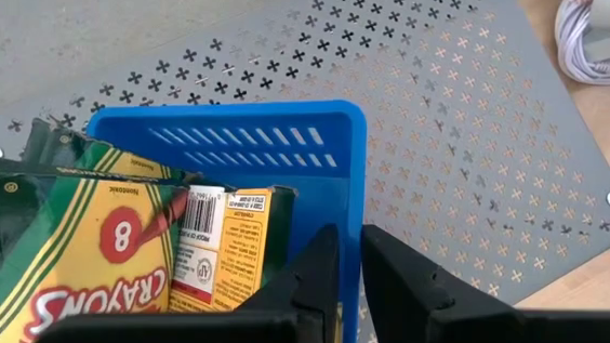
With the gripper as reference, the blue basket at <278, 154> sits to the left.
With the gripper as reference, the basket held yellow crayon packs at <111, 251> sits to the left.
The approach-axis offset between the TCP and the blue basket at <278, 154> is 0.040 metres.
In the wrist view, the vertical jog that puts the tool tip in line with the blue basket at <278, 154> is 0.015 metres up.
